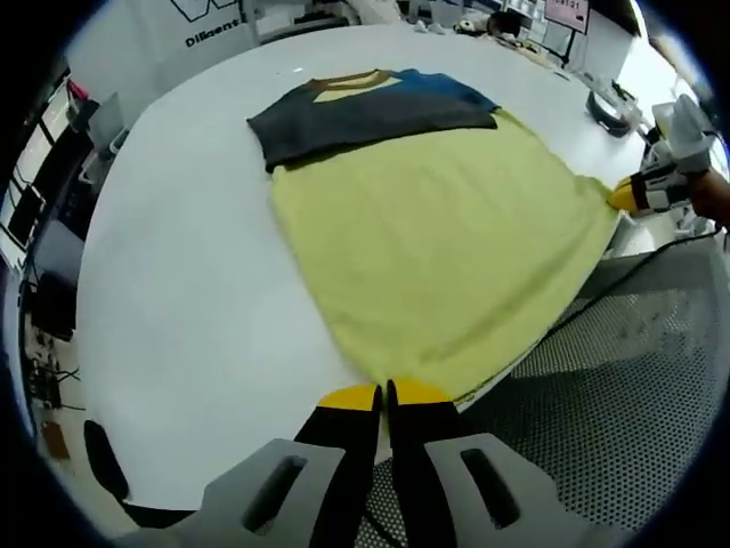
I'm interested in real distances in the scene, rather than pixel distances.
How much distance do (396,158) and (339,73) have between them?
11.23 inches

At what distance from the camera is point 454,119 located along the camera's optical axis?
0.816 ft

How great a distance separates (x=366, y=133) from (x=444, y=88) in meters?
0.20

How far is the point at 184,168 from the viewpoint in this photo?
9.14 inches

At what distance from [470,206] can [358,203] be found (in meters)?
0.10

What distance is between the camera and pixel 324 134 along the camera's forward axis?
0.22 metres

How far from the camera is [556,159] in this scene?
0.784 feet

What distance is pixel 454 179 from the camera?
8.16 inches

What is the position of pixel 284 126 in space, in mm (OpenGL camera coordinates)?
(-103, 176, -237)

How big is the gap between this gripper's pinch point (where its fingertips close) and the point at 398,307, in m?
0.05

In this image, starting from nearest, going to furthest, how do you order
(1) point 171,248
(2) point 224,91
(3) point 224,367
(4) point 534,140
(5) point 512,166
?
1. (3) point 224,367
2. (1) point 171,248
3. (5) point 512,166
4. (4) point 534,140
5. (2) point 224,91

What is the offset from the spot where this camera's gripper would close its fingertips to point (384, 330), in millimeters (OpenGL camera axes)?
(12, 14, -27)

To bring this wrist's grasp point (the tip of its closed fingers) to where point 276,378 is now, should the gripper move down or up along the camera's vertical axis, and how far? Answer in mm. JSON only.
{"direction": "down", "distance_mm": 19}

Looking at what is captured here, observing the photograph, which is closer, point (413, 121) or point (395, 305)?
point (395, 305)

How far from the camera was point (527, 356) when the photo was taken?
0.472 feet

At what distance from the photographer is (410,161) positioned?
0.21 metres

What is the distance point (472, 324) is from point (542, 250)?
4.26 inches

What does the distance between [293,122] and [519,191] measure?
0.878 feet

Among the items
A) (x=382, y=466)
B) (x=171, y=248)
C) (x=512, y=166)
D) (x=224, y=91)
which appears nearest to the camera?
(x=382, y=466)

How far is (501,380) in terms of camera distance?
0.14m

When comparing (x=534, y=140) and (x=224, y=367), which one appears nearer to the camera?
(x=224, y=367)

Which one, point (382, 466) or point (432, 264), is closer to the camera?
point (382, 466)

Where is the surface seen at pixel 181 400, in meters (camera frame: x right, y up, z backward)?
(-0.151, -0.101, -0.129)

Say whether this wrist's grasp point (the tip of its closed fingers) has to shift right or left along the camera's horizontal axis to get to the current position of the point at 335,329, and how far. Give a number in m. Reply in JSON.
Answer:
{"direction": "left", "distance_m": 0.020}

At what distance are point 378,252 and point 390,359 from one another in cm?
7.5

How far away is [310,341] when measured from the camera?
0.15m

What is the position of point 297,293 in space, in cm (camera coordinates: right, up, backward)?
(-5.2, -1.4, -16.6)
